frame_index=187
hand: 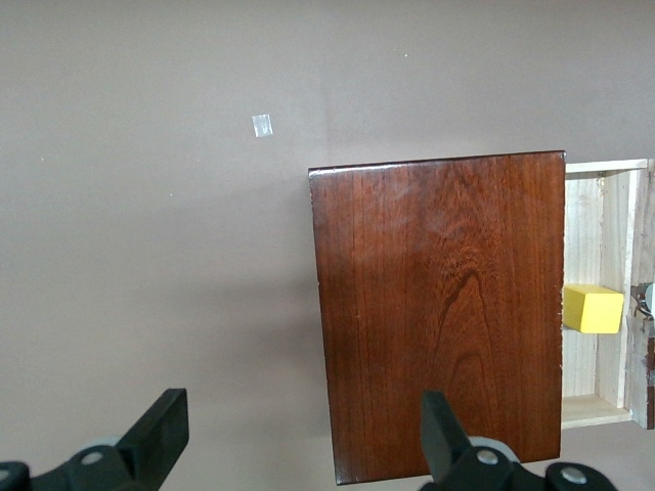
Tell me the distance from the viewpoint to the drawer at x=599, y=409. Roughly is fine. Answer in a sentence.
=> The camera is separated from the drawer at x=599, y=409 by 501 mm.
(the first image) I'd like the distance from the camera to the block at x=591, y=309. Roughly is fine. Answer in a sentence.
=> The distance from the camera to the block at x=591, y=309 is 459 mm.
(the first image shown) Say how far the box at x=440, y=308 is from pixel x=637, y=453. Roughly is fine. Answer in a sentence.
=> A string stretched from the box at x=440, y=308 to pixel x=637, y=453 would measure 592 mm.
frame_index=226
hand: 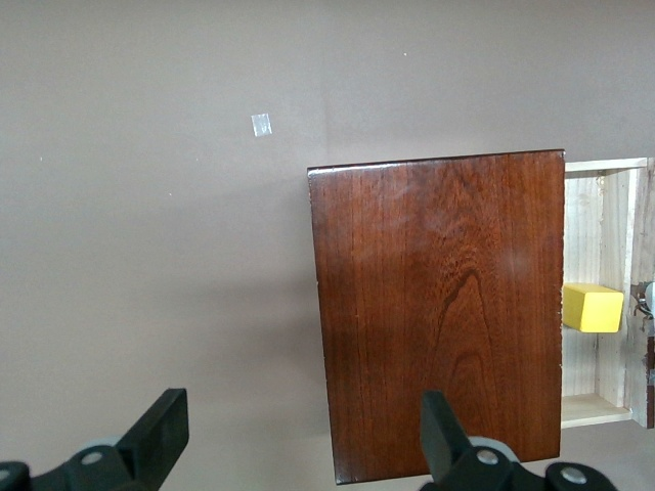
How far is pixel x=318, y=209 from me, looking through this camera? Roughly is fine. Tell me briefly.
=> Pixel x=318, y=209 has a depth from the camera of 383 mm.
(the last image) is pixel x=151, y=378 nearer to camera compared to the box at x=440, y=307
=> No.
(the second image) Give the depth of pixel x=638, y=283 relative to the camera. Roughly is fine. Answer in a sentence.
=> Seen from the camera, pixel x=638, y=283 lies at a depth of 467 mm.
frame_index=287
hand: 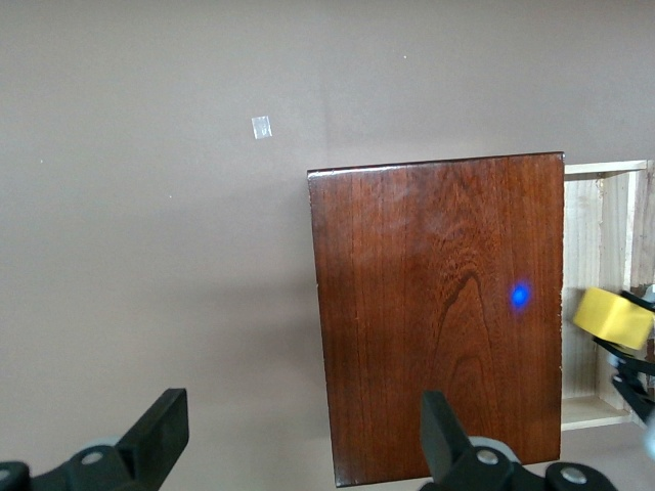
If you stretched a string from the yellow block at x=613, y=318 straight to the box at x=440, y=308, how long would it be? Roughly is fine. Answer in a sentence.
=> From the yellow block at x=613, y=318 to the box at x=440, y=308 it is 226 mm.
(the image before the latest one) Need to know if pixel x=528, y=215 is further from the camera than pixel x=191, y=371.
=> No.
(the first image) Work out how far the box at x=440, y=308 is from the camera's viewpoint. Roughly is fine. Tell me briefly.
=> The box at x=440, y=308 sits 408 mm from the camera.
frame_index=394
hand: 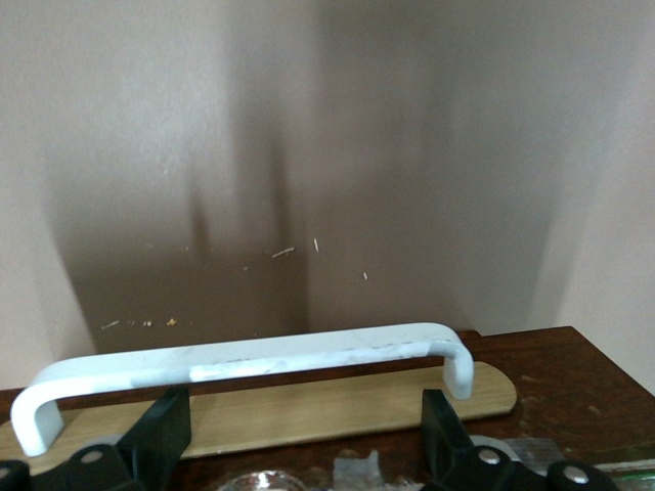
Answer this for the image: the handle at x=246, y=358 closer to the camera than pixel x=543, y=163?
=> Yes.
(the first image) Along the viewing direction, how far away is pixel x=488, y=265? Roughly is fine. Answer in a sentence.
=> The estimated depth of pixel x=488, y=265 from the camera is 403 mm.
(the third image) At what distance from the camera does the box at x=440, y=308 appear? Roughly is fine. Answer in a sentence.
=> The camera is separated from the box at x=440, y=308 by 407 mm.
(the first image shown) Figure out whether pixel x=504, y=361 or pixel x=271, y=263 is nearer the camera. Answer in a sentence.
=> Checking pixel x=271, y=263 against pixel x=504, y=361, the one with less depth is pixel x=504, y=361.
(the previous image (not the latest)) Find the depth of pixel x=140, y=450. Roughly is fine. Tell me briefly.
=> The distance between the lens and pixel x=140, y=450 is 116 mm.
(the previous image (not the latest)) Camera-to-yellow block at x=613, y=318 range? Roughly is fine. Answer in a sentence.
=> The yellow block at x=613, y=318 lies at roughly 460 mm from the camera.
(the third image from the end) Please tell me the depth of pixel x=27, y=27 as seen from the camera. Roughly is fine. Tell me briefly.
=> Looking through the camera, pixel x=27, y=27 is about 528 mm away.
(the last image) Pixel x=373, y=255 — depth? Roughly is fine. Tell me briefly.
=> Pixel x=373, y=255 lies at roughly 302 mm from the camera.
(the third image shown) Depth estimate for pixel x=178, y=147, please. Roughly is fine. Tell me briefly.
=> The camera is separated from pixel x=178, y=147 by 565 mm.
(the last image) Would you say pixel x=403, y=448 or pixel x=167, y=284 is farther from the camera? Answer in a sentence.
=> Of the pair pixel x=403, y=448 and pixel x=167, y=284, the one farther out is pixel x=167, y=284.
